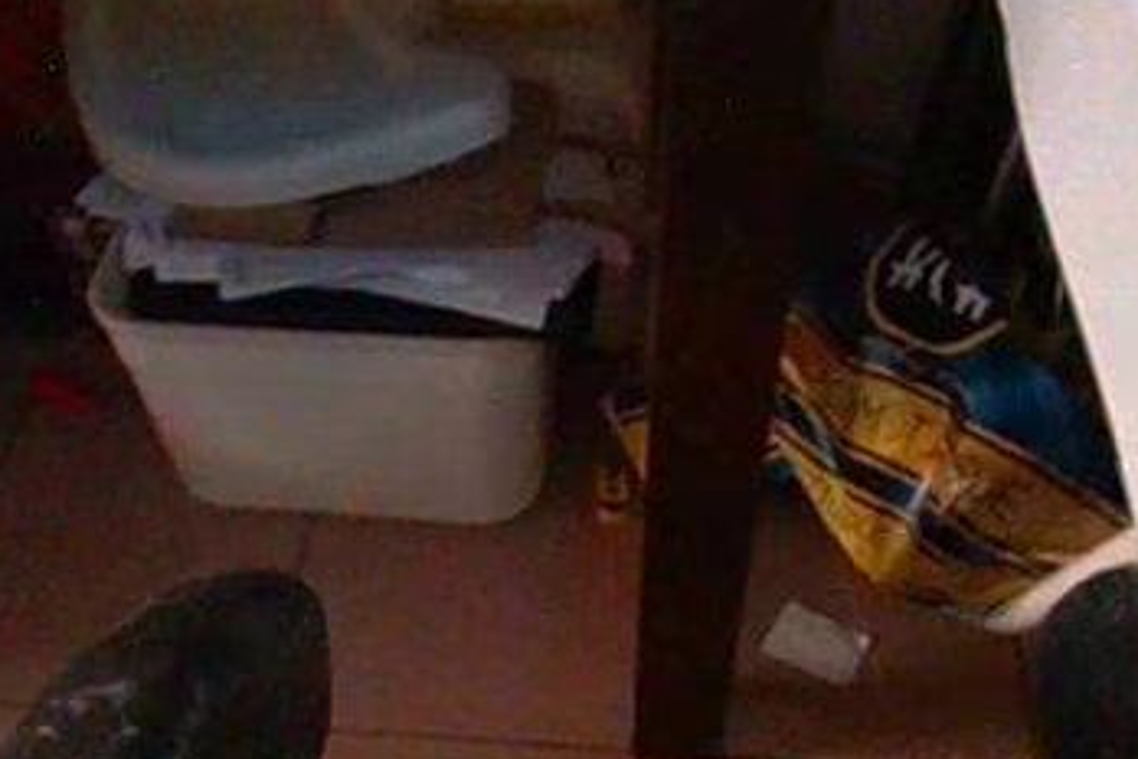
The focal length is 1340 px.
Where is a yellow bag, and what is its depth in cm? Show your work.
Location: (936, 440)
Opposite edges: (821, 284), (1044, 583)
Size in the image = sqrt((1044 - 821)^2 + (583 - 284)^2) = 373 px
Actual size: about 24.1 cm
Distance = focal length * actual size / size in the image = 1340 * 24.1 / 373 = 86.6 cm
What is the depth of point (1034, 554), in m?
0.851
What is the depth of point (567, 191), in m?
0.927
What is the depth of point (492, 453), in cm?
98.7
